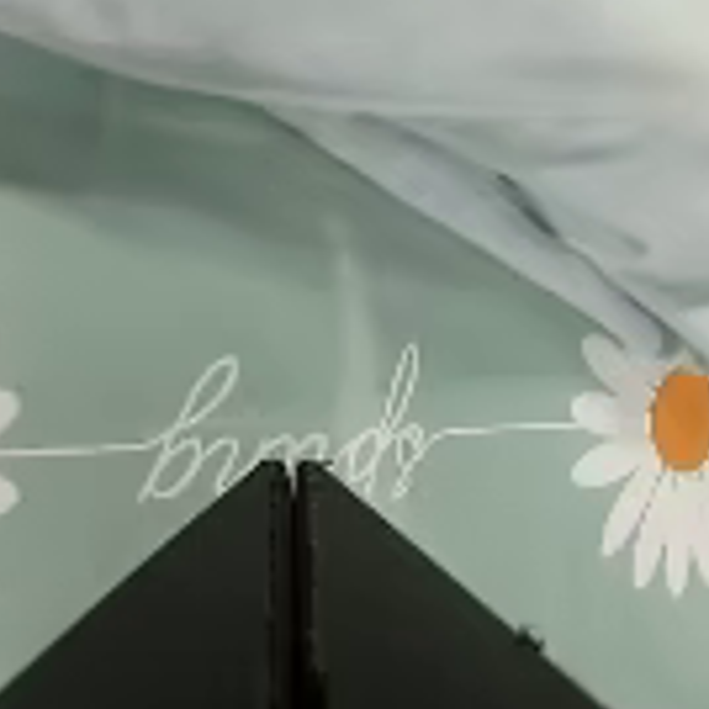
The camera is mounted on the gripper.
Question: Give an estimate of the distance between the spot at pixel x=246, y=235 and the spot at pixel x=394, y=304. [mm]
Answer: 55 mm or so.

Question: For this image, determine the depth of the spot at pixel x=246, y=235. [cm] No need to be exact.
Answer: It's roughly 34 cm from the lens.

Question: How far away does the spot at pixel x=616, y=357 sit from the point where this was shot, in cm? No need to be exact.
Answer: I'd say 44 cm.

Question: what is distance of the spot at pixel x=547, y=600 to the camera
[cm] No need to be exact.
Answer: It's about 42 cm away.

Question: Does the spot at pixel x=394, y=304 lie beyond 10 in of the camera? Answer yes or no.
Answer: yes

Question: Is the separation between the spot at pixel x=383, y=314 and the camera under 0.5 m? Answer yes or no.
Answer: yes

